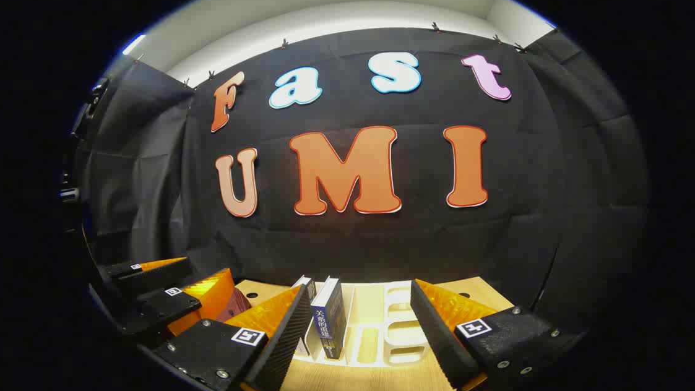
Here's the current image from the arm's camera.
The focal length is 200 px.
pixel 410,338 z-depth ... 0.279 m
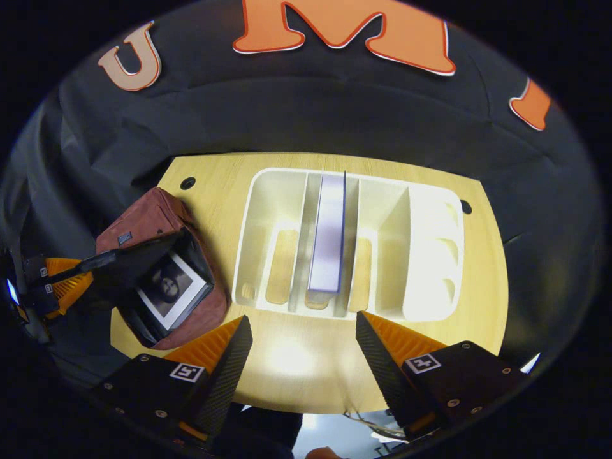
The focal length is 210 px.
pixel 375,264 z-depth ... 0.419 m
